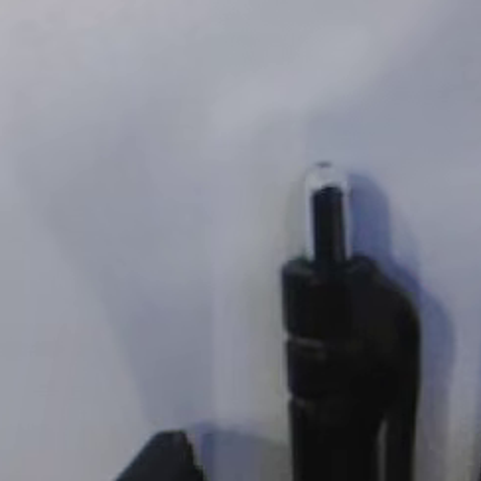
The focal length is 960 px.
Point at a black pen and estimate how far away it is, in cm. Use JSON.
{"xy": [351, 351], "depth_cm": 11.2}
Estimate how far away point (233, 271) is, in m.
0.119
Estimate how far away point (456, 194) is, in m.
0.115
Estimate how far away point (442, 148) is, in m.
0.113
